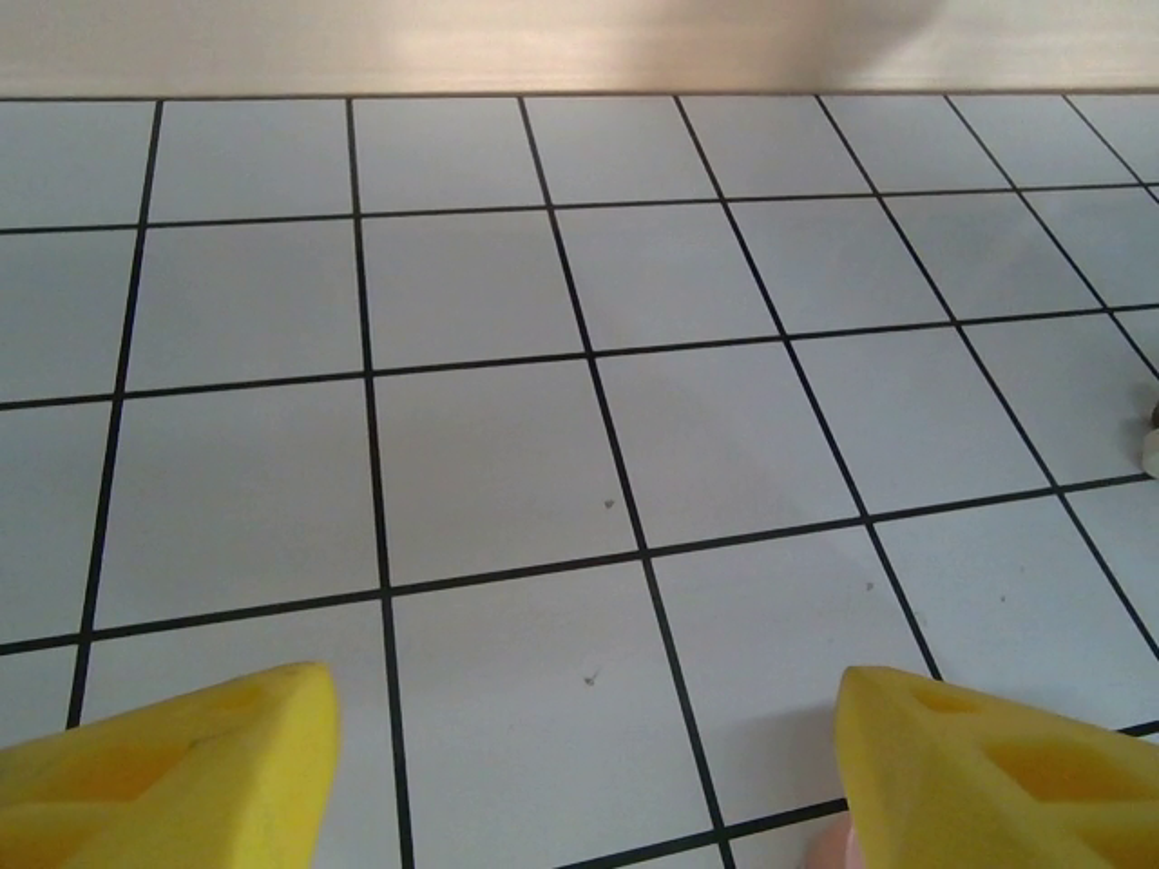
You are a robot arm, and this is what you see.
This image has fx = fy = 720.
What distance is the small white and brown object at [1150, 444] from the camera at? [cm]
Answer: 33.9 cm
